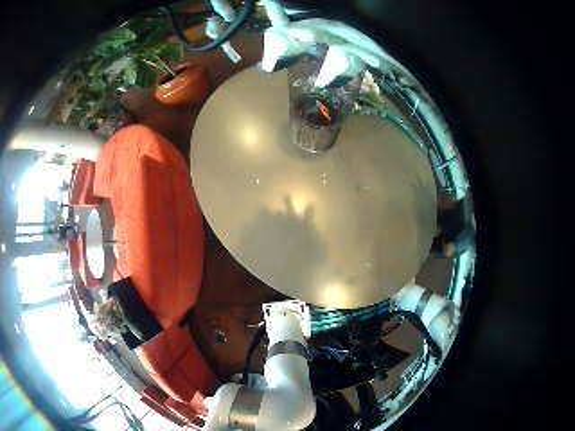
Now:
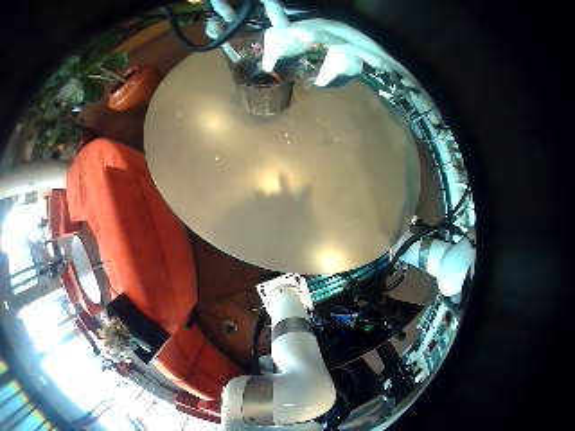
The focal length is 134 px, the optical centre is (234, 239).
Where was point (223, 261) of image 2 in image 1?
[234, 273]
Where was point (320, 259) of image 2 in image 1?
[327, 293]
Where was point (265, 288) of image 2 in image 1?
[270, 308]
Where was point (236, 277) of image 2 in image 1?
[239, 291]
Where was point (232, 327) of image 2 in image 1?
[222, 337]
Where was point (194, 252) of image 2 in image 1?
[206, 256]
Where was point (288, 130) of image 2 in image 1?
[326, 170]
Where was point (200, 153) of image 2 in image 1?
[241, 171]
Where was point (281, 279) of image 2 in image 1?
[287, 303]
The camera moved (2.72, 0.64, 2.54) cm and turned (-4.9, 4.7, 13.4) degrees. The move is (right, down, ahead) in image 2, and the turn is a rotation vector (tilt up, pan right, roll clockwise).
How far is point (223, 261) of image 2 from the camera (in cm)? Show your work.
In image 1: (234, 273)
Lens distortion: small
With the camera's turn undone = (234, 273) rotated by (4.9, -4.7, -13.4) degrees = (230, 262)
Disparity in x = 230 - 223 = 7 px, too small to triangulate
Depth ≈ 109.6 cm
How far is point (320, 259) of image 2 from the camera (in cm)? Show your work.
In image 1: (327, 293)
Lens distortion: too large to triangulate
Depth ≈ 26.2 cm
